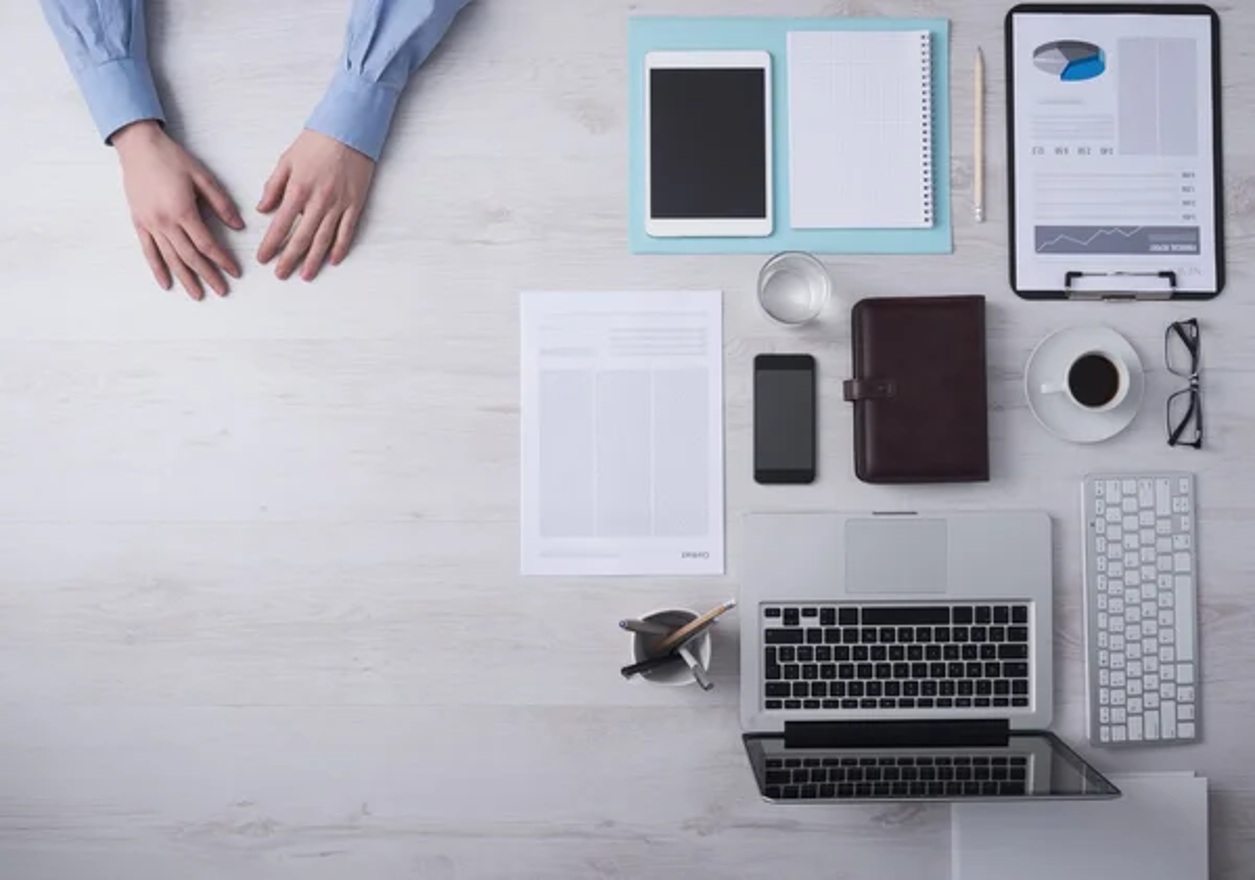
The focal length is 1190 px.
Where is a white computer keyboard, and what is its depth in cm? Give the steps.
Position in the image: (1141, 609)
Endpoints: (1138, 475), (1143, 745)
Size in the image = √((1143 − 1138)² + (745 − 475)²) = 270 px
Physical size ≈ 27.9 cm
Distance = focal length × physical size / size in the image = 1190 × 27.9 / 270 = 123.0 cm
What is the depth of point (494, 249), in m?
1.235
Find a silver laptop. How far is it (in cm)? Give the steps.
Position in the image: (904, 659)
Endpoints: (741, 605), (1117, 793)
Size in the image = √((1117 − 741)² + (793 − 605)²) = 420 px
Physical size ≈ 42.8 cm
Distance = focal length × physical size / size in the image = 1190 × 42.8 / 420 = 121.3 cm
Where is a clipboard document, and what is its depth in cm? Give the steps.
Position in the image: (1113, 153)
Endpoints: (1105, 15), (1122, 289)
Size in the image = √((1122 − 1105)² + (289 − 15)²) = 275 px
Physical size ≈ 28.6 cm
Distance = focal length × physical size / size in the image = 1190 × 28.6 / 275 = 123.8 cm
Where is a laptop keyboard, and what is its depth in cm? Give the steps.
Position in the image: (896, 657)
Endpoints: (764, 657), (1032, 655)
Size in the image = √((1032 − 764)² + (657 − 655)²) = 268 px
Physical size ≈ 27.2 cm
Distance = focal length × physical size / size in the image = 1190 × 27.2 / 268 = 120.8 cm
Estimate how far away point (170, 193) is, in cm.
120.6
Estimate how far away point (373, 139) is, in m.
1.210
